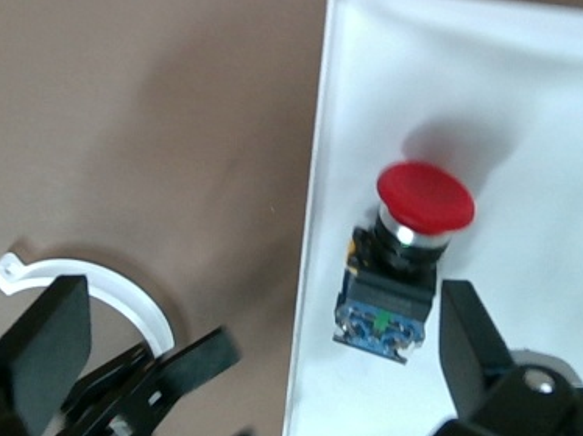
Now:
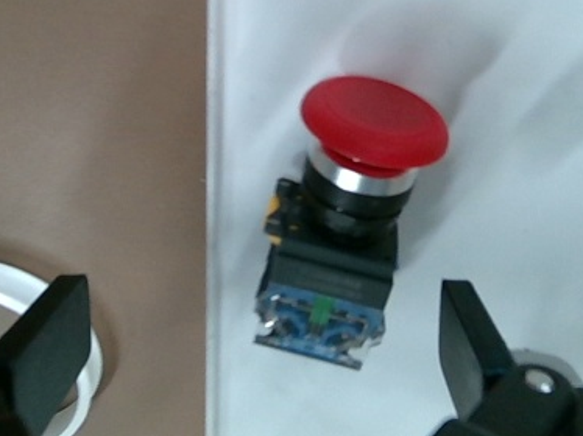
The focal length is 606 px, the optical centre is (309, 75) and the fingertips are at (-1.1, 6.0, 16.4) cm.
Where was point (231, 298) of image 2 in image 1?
[315, 307]
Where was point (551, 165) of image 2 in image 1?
[548, 230]
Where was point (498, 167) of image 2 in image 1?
[509, 228]
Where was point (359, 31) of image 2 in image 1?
[418, 131]
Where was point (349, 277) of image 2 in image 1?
[403, 300]
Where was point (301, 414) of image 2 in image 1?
[361, 395]
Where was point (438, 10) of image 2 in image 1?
[473, 122]
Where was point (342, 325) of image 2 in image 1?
[395, 332]
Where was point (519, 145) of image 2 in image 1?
[525, 214]
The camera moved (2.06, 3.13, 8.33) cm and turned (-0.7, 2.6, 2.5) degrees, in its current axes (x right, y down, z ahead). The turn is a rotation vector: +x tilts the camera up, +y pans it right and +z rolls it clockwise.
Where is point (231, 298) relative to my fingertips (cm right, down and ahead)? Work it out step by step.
In image 1: (315, 307)
Lens distortion: small
Without the rotation = (315, 307) rotated by (0.7, -2.6, -2.5) degrees = (297, 299)
Shift in x = 297 - 231 = 66 px
Pixels from centre = 297 - 309 = -12 px
Depth = (focal length × move right - pixels from centre × move ahead) / shift = (606 × 2.06 - (-12) × 8.33) / 66 = (1248.36 - (-99.96)) / 66 = 1348.32 / 66 = 20.4 cm
Right of the camera = (x - centre x) × depth / focal length = (231 - 309) × 20.4 / 606 = -2.6 cm
Down from the camera = (y - centre y) × depth / focal length = (298 - 75) × 20.4 / 606 = 7.5 cm
From the fingertips = (right, down, depth) - fingertips = (-2.6, 7.5, 20.4) - (-1.1, 6.0, 16.4) = (-1.5, 1.5, 4.0) cm
Is that point where the fingertips would close? no
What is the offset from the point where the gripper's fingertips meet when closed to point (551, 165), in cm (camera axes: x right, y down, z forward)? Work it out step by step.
In image 1: (548, 230)
Lens distortion: small
Without the rotation = (548, 230) rotated by (0.7, -2.6, -2.5) degrees = (522, 210)
Shift in y = 210 - 165 = 45 px
Pixels from centre = 210 - 75 = 135 px
Depth = (focal length × move down - pixels from centre × move ahead) / shift = (606 × 3.13 - 135 × 8.33) / 45 = (1896.78 - 1124.55) / 45 = 772.23 / 45 = 17.2 cm
Right of the camera = (x - centre x) × depth / focal length = (551 - 309) × 17.2 / 606 = 6.9 cm
Down from the camera = (y - centre y) × depth / focal length = (165 - 75) × 17.2 / 606 = 2.6 cm
From the fingertips = (right, down, depth) - fingertips = (6.9, 2.6, 17.2) - (-1.1, 6.0, 16.4) = (8.0, -3.4, 0.8) cm
Is that point where the fingertips would close? no
